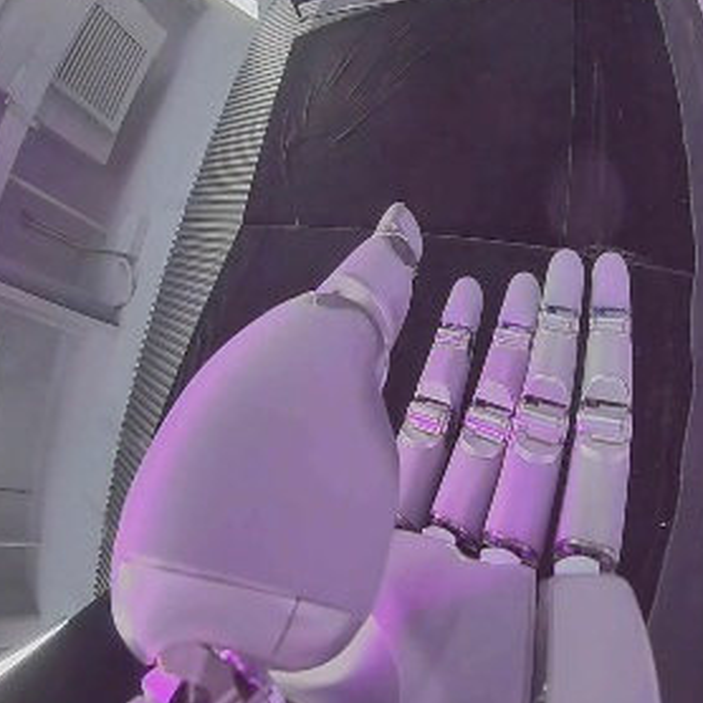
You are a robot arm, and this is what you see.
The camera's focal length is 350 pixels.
| front-most of the surface at 54,433, the surface at 289,150 | the surface at 289,150 |
| the surface at 92,484 camera distance | 1.69 m |
| the surface at 355,127 depth from viewpoint | 1.06 m |
